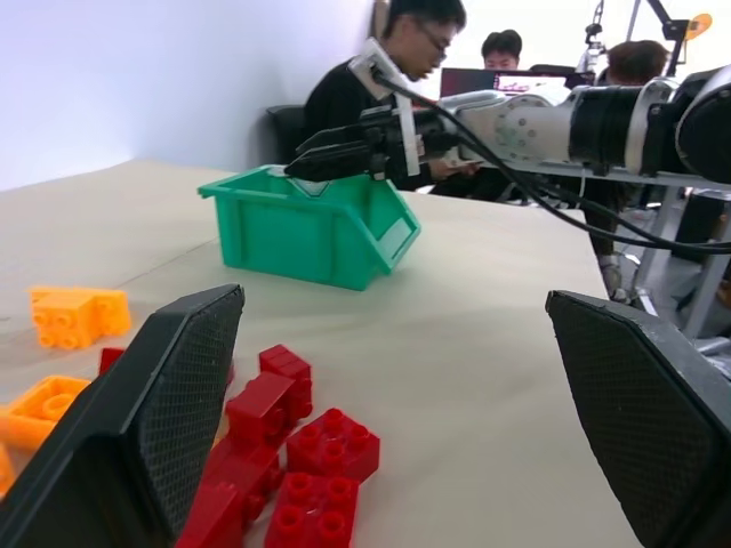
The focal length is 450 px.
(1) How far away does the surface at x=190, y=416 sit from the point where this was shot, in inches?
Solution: 2.8 in
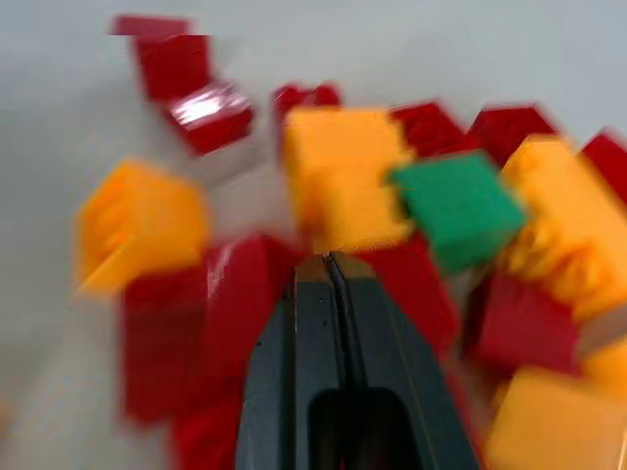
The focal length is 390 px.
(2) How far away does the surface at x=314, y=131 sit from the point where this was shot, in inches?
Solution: 5.2 in
